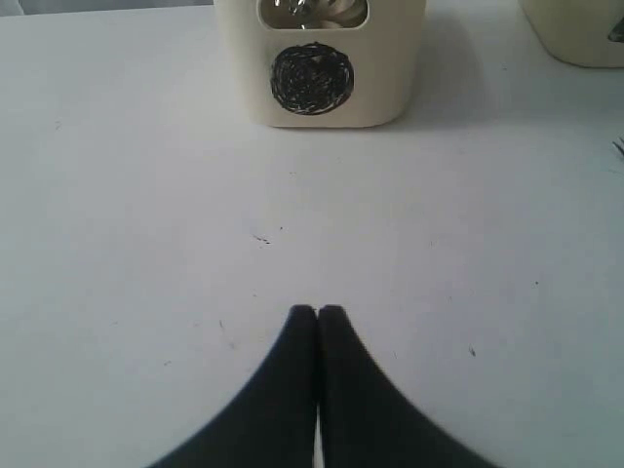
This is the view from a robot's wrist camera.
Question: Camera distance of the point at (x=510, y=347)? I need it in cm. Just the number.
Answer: 26.1

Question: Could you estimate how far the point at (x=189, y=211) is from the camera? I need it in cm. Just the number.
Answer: 35.8

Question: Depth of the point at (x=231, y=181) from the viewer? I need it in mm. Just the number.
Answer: 381

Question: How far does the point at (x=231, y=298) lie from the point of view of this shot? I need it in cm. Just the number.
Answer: 29.4

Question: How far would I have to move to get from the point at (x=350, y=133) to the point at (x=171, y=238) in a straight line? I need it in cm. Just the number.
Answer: 18.0

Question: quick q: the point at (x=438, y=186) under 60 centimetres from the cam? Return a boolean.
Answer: true

